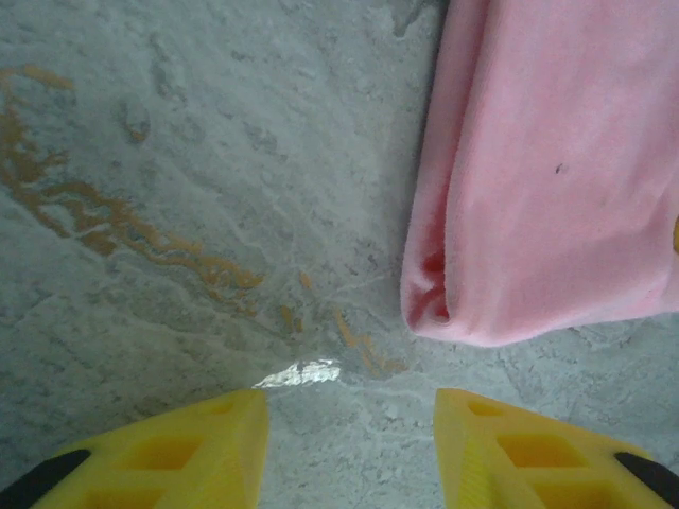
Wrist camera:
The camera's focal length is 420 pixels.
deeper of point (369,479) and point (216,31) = point (369,479)
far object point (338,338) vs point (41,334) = point (338,338)
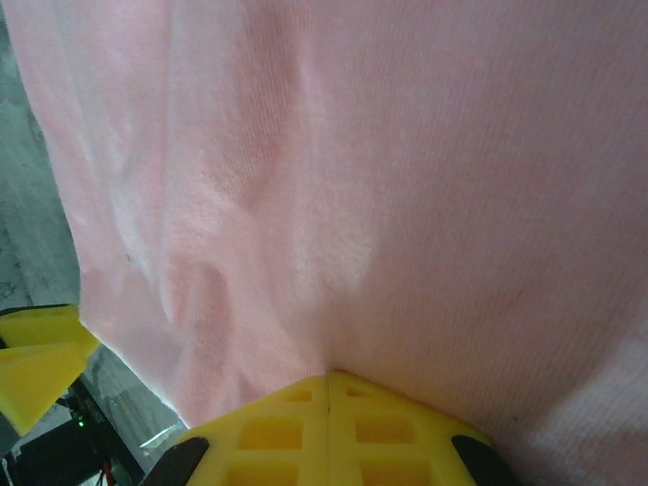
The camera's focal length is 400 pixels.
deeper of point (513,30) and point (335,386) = point (335,386)
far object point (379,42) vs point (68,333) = point (68,333)
